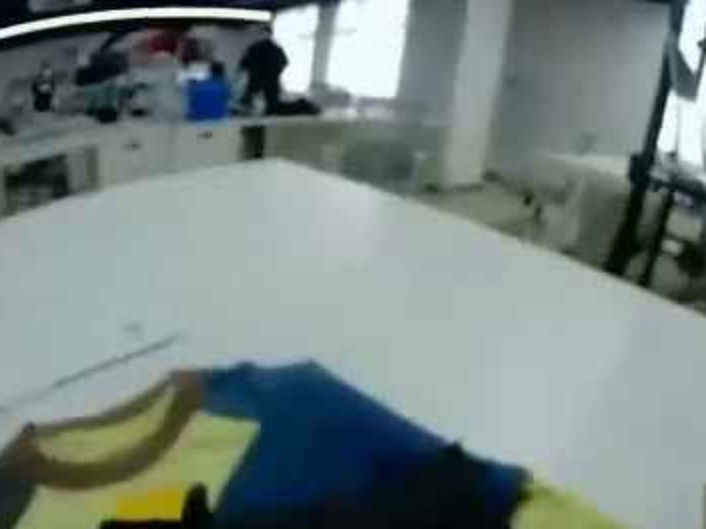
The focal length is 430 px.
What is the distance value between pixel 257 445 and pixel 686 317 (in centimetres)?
45.8

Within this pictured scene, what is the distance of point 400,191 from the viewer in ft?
8.42

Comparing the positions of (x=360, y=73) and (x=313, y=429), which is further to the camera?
(x=360, y=73)

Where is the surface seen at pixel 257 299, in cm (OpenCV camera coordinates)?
(-8.5, 2.9, 37.0)

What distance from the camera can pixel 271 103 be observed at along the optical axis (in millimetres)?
2503

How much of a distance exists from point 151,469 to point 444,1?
4.79m

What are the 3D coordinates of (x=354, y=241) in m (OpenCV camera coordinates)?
(0.001, -0.028, 0.515)

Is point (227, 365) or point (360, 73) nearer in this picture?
point (227, 365)

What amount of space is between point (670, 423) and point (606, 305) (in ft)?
0.63

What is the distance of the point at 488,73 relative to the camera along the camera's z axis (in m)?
4.10

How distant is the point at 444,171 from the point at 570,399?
417.5 cm

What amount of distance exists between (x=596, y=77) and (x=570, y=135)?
743mm

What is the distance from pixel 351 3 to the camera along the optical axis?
4.97 m

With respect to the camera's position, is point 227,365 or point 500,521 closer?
point 500,521

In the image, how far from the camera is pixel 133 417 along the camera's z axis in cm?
22.3

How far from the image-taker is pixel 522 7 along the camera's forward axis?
4165 mm

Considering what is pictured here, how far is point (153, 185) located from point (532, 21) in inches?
193.87

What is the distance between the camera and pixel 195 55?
15.847ft

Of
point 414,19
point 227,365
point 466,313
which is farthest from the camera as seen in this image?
point 414,19

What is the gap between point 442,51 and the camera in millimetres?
4004

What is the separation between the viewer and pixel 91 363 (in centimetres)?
27.0

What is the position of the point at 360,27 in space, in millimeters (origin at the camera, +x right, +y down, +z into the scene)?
(-71, -3074, 4947)

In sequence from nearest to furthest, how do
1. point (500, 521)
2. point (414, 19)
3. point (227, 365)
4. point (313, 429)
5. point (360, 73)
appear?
1. point (500, 521)
2. point (313, 429)
3. point (227, 365)
4. point (414, 19)
5. point (360, 73)
